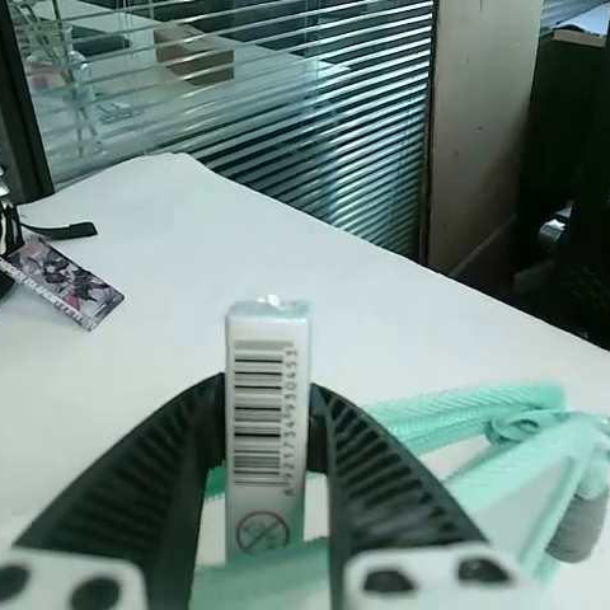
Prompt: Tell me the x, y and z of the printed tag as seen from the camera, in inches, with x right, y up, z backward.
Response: -7.4, 0.7, -18.6

